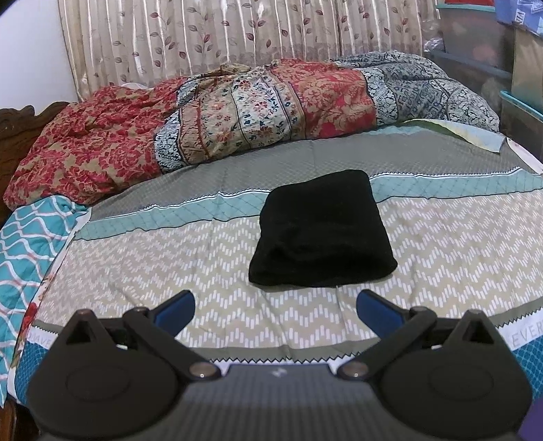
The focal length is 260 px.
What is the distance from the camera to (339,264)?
1.062 feet

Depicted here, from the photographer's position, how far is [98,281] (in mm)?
427

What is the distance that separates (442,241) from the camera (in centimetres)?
34.4

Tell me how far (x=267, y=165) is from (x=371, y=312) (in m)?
0.551

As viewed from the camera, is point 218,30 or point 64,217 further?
point 218,30

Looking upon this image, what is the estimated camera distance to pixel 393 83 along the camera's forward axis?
66.6 cm

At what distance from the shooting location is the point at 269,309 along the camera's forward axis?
331mm

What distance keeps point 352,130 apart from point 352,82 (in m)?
0.148

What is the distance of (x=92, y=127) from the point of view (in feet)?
2.621

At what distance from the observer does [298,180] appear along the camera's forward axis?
1.867 ft

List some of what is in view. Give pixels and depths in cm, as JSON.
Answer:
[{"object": "black pants", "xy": [324, 233], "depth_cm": 34.3}, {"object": "bed", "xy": [463, 244], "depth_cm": 33.6}]

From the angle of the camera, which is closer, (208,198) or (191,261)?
(191,261)

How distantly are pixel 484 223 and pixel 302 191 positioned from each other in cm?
35.2

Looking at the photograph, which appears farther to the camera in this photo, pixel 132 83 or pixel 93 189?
pixel 132 83

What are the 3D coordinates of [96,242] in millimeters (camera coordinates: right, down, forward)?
(-443, 50, 542)

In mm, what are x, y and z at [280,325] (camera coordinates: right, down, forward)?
(11, 136, 313)

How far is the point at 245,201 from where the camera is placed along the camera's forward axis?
1.765ft

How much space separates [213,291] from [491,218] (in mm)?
523
